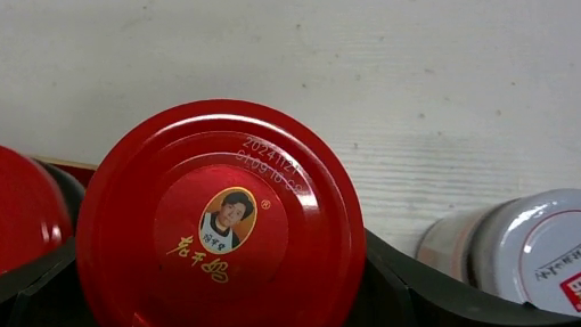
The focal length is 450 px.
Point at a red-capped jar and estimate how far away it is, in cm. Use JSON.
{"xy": [222, 238], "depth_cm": 9.8}
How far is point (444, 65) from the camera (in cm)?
27.4
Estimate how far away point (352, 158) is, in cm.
26.6
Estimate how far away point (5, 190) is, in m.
0.135
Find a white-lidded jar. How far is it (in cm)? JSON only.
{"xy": [531, 250], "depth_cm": 15.8}
